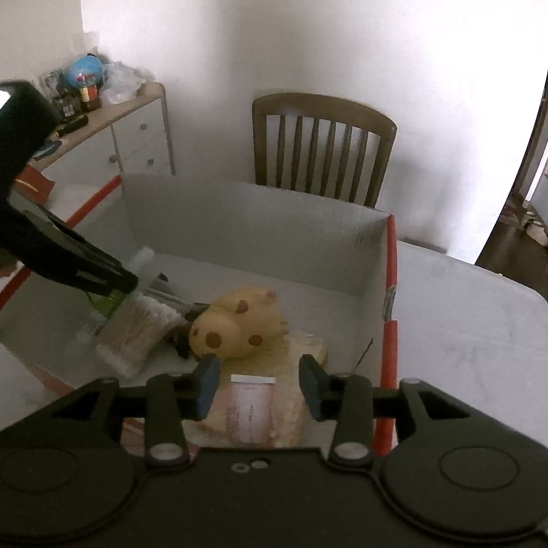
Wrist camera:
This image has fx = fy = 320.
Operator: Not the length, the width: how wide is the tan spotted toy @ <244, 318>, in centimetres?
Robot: roughly 4.7 centimetres
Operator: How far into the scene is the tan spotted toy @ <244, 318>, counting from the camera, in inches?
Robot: roughly 8.8 inches
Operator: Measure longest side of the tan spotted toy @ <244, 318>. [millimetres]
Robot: roughly 71 millimetres
